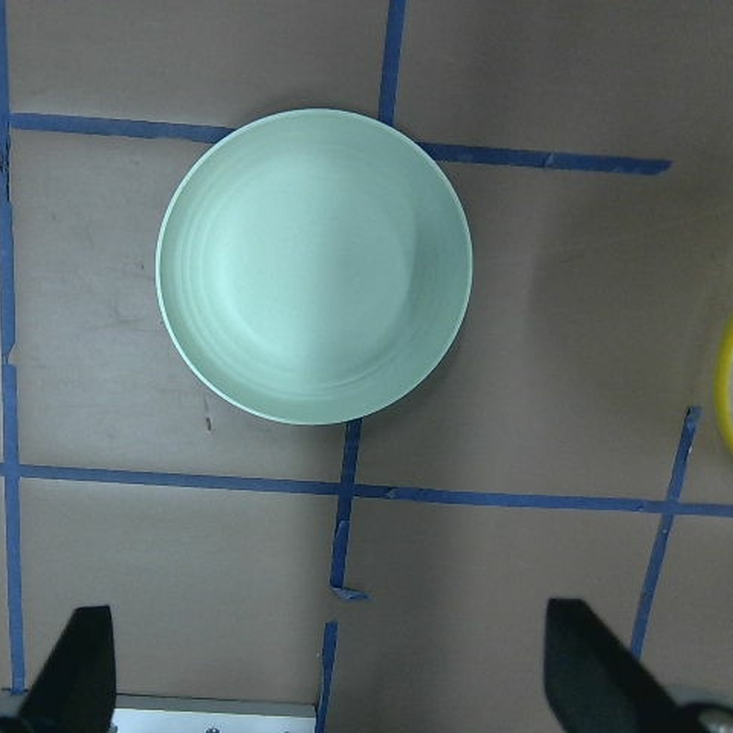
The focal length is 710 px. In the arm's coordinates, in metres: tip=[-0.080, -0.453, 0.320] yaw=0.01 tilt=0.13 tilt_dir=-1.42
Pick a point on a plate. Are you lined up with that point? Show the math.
Plate: at (312, 264)
Where the gripper would land: (281, 340)
Offset right in the image ≈ 0.021 m
Offset up in the image ≈ 0.051 m
Image right, in the arm's axes = (cos(yaw), sin(yaw)) = (cos(0.01), sin(0.01)) = (1.000, 0.010)
Image up, in the arm's axes = (-sin(yaw), cos(yaw)) = (-0.010, 1.000)
Move = offset right · image right + offset up · image up = 0.021 · (1.000, 0.010) + 0.051 · (-0.010, 1.000) = (0.020, 0.051) m
New position = tip + move = (-0.080, -0.453) + (0.020, 0.051) = (-0.060, -0.402) m
Length of the move = √(0.020² + 0.051²) = 0.055 m
Lined up (within 0.02 m)? 0.055 ≥ 0.02, so no
